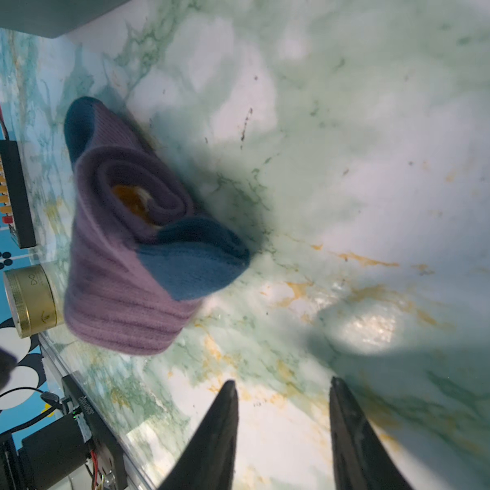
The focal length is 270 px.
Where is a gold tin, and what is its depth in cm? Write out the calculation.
Position in the image: (27, 284)
Opposite edges: (21, 268), (40, 331)
Apparent size = √((40 - 21)² + (331 - 268)²) = 66 px
Actual size ≈ 9.2 cm
Distance from the camera = focal length × actual size / apparent size = 270 × 9.2 / 66 = 37.6 cm
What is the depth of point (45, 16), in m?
0.166
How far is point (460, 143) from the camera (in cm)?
6.5
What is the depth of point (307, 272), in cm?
10.0
